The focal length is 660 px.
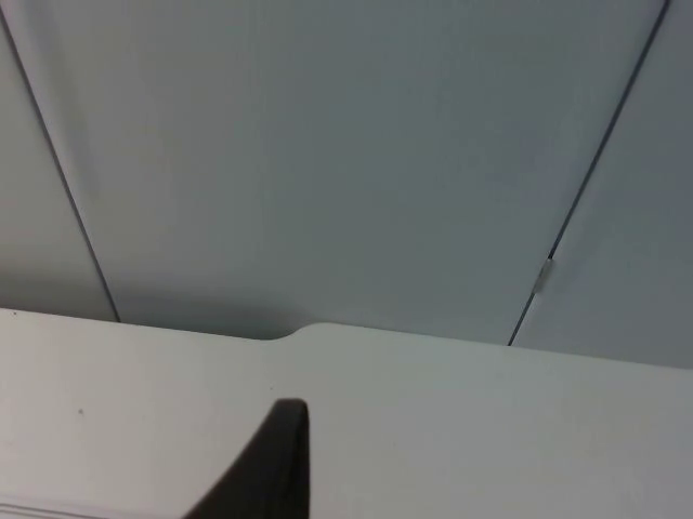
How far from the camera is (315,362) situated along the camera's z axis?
2.074ft

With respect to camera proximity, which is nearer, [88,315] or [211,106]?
[211,106]

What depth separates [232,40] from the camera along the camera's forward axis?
1.379 ft

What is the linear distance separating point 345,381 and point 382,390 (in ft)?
0.117

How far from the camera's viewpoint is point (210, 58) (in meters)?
0.434

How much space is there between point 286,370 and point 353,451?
0.103 m

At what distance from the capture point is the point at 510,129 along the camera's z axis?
0.445 metres

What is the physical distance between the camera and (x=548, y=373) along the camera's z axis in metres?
0.637

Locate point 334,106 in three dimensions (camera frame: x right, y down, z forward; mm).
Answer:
(-8, -117, 450)

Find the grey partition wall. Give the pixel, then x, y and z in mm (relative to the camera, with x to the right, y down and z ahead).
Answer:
(347, 142), at (1, -98, 474)

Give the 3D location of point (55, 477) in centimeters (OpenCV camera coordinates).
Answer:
(-23.8, 16.4, 54.8)

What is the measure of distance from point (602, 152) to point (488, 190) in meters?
0.082

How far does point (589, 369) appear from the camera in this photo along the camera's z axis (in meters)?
0.643

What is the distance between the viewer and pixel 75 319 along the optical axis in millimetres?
652

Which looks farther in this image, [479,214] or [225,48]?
[479,214]

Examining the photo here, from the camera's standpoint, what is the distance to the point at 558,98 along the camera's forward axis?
0.421 meters

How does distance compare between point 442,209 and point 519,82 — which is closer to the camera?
point 519,82

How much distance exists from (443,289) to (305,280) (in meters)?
0.127
